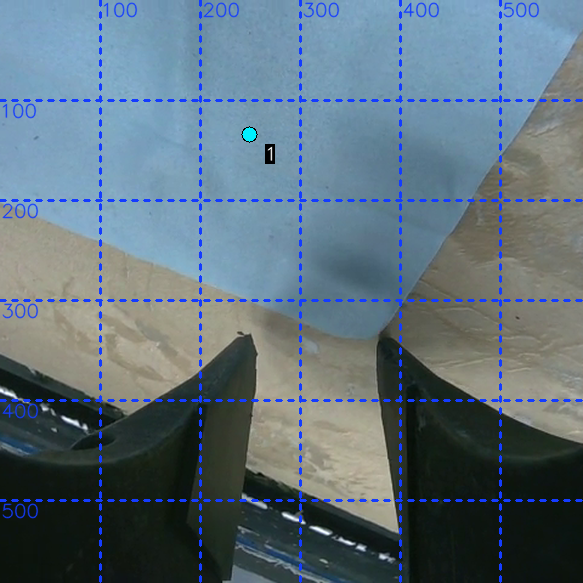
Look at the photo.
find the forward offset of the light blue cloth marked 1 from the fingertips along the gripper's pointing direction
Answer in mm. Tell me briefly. About 17 mm, forward only.
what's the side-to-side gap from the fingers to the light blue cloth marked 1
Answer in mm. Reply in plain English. Roughly 15 mm to the left for the light blue cloth marked 1.
